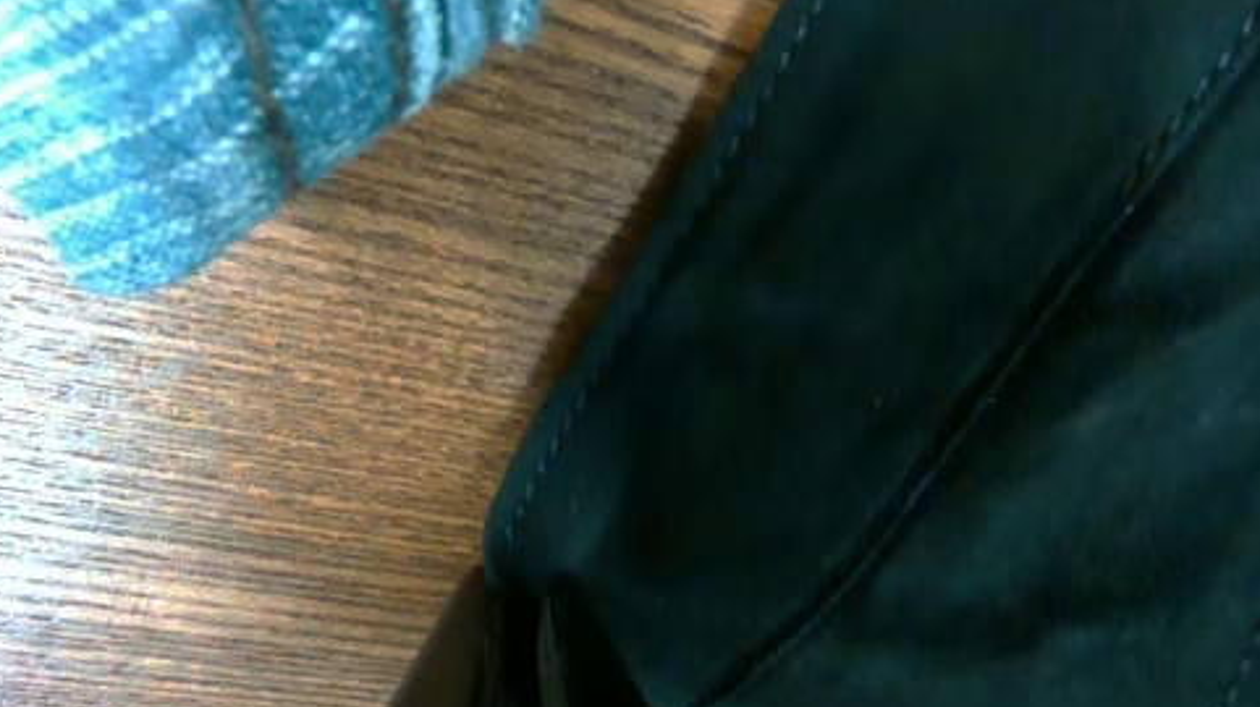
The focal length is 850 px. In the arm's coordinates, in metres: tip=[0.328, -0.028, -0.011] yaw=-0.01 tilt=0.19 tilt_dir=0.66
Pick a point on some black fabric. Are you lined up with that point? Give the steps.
Black fabric: pixel (936, 488)
Where the gripper would land: (517, 603)
Error right in the picture ≈ 0.050 m
Error up in the picture ≈ 0.011 m
Picture right, in the arm's axes = (cos(yaw), sin(yaw)) = (cos(-0.01), sin(-0.01)) = (1.000, -0.010)
Picture up, in the arm's axes = (-sin(yaw), cos(yaw)) = (0.010, 1.000)
Move = error right × picture right + error up × picture up = 0.050 × (1.000, -0.010) + 0.011 × (0.010, 1.000) = (0.050, 0.010) m
New position = tip + move = (0.328, -0.028) + (0.050, 0.010) = (0.378, -0.018) m
Distance to move = √(0.050² + 0.010²) = 0.051 m
Lined up (within 0.02 m)? 0.051 ≥ 0.02, so no
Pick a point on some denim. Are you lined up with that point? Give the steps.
Denim: pixel (168, 11)
Where the gripper would land: (517, 603)
Error right in the picture ≈ -0.020 m
Error up in the picture ≈ 0.064 m
Picture right, in the arm's axes = (cos(yaw), sin(yaw)) = (cos(-0.01), sin(-0.01)) = (1.000, -0.010)
Picture up, in the arm's axes = (-sin(yaw), cos(yaw)) = (0.010, 1.000)
Move = error right × picture right + error up × picture up = -0.020 × (1.000, -0.010) + 0.064 × (0.010, 1.000) = (-0.019, 0.064) m
New position = tip + move = (0.328, -0.028) + (-0.019, 0.064) = (0.309, 0.036) m
Distance to move = √((-0.019)² + 0.064²) = 0.067 m
Lined up (within 0.02 m)? 0.067 ≥ 0.02, so no
